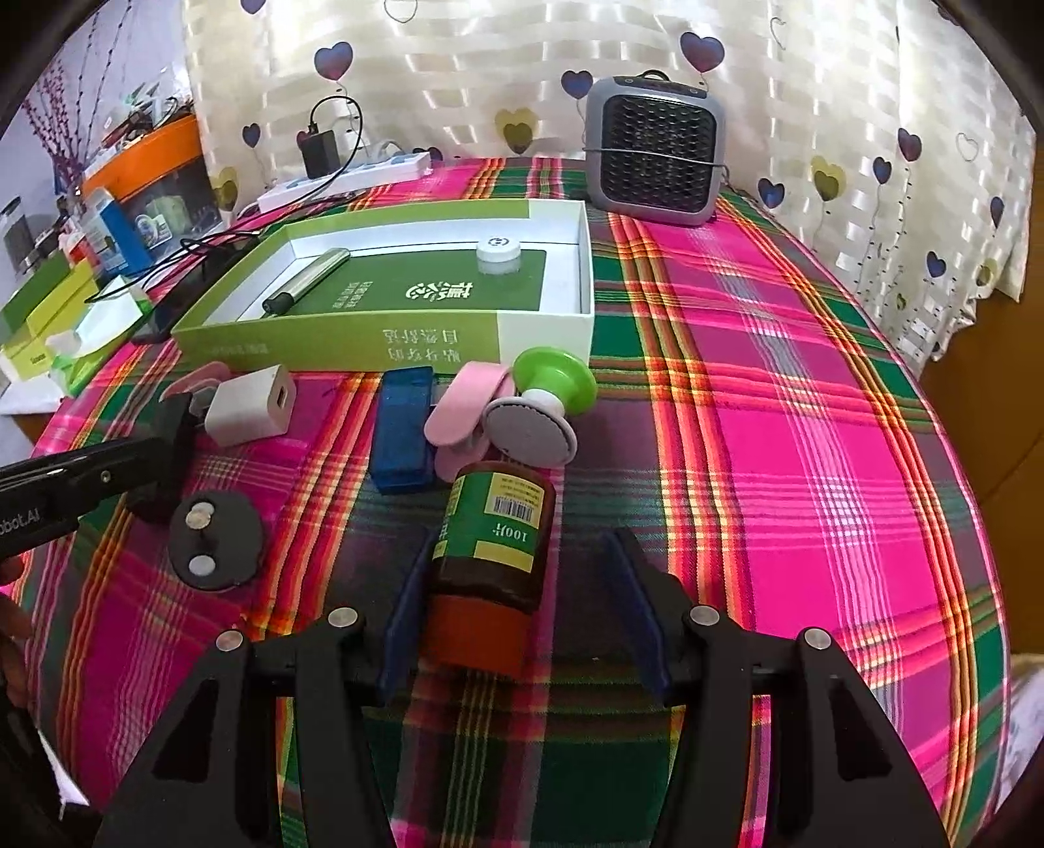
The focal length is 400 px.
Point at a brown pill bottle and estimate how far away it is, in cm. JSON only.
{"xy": [491, 548], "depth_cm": 9.7}
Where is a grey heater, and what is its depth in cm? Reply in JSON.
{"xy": [654, 134], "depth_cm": 23.7}
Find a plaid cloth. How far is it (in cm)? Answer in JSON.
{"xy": [770, 451], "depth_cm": 14.6}
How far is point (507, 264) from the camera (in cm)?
22.2
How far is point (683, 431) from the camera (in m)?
0.154
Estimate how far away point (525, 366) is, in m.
0.144
